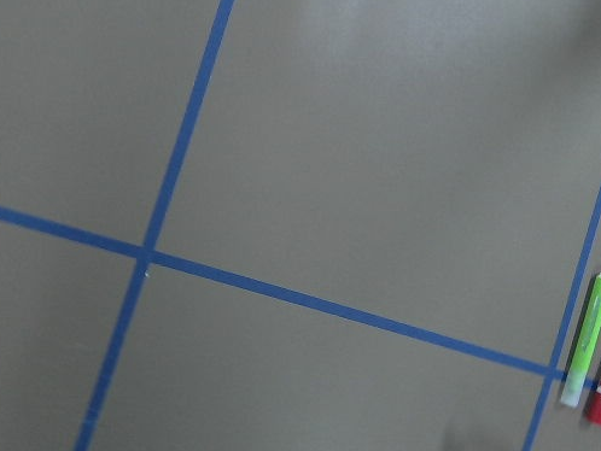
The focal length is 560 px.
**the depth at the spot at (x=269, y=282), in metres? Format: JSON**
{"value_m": 0.464}

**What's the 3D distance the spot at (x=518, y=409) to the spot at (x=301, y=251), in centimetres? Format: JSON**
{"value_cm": 26.9}

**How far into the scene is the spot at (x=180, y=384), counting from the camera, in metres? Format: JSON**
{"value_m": 0.446}

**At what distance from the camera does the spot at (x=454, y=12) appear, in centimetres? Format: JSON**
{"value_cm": 50.2}

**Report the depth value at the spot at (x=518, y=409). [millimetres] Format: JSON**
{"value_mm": 538}

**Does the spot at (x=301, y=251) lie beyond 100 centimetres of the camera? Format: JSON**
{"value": false}

